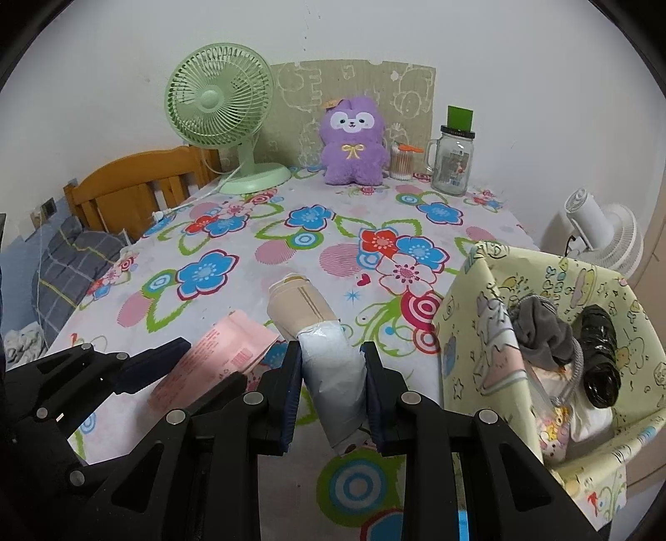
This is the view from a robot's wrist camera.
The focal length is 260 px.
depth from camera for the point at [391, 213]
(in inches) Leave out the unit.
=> 15.7
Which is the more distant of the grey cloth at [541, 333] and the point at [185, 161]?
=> point at [185, 161]
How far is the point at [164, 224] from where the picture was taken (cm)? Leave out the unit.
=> 41.1
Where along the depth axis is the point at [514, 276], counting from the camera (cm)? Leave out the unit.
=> 14.8
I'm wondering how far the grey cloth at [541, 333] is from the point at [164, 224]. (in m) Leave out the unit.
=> 0.558
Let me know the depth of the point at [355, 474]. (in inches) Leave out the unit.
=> 5.3
